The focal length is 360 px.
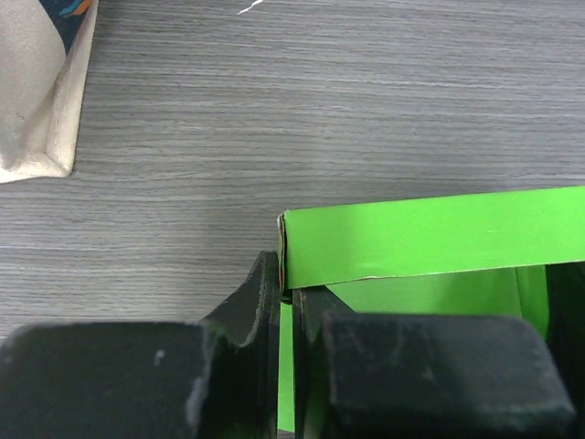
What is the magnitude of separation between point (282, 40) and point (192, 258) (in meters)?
0.127

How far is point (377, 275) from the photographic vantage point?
0.102 metres

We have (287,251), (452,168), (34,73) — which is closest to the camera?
(287,251)

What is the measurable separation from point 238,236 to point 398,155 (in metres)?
0.096

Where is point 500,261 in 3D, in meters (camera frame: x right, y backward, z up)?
(0.059, -0.101, -0.011)

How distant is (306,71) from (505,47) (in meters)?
0.119

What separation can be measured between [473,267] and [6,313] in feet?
0.666

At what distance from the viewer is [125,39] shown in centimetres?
18.9

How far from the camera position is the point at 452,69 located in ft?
0.664

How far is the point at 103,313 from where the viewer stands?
17.4cm

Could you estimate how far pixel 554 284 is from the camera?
0.486 ft

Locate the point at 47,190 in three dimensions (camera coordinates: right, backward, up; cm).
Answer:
(-12.3, -17.8, 1.5)

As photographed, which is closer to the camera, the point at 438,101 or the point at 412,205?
the point at 412,205

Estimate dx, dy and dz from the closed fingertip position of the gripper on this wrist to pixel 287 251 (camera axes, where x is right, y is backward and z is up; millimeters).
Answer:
(2, 45, 9)

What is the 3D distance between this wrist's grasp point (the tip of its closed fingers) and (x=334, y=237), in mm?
49

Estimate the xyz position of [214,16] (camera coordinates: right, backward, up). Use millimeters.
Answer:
(-43, -194, 112)

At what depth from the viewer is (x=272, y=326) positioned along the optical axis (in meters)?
0.085

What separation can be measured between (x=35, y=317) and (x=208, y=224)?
0.094 meters

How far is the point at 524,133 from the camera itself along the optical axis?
202 millimetres

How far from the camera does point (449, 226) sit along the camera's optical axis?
0.341 ft

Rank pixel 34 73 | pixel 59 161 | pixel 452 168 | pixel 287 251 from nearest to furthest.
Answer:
pixel 287 251
pixel 34 73
pixel 59 161
pixel 452 168

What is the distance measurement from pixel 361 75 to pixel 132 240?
0.150 meters

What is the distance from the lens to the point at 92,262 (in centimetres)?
17.6

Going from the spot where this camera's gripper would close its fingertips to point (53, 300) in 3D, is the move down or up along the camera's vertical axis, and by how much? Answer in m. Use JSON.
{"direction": "down", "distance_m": 0.020}

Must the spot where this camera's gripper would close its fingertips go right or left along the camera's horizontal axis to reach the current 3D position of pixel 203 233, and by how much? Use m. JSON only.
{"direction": "left", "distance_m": 0.042}

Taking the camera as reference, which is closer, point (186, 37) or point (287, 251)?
point (287, 251)

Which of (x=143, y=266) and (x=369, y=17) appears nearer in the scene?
(x=143, y=266)
